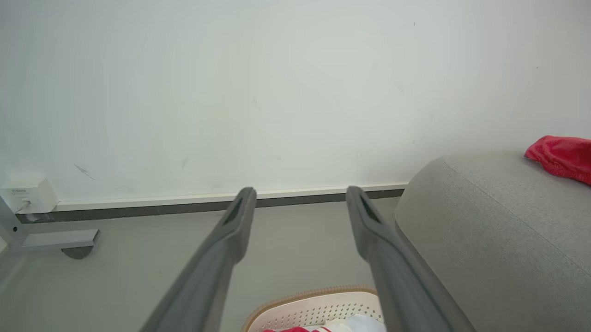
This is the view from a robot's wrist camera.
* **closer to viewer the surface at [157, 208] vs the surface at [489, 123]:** the surface at [157, 208]
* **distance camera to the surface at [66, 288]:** 50.9 cm
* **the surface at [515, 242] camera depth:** 38.1 cm
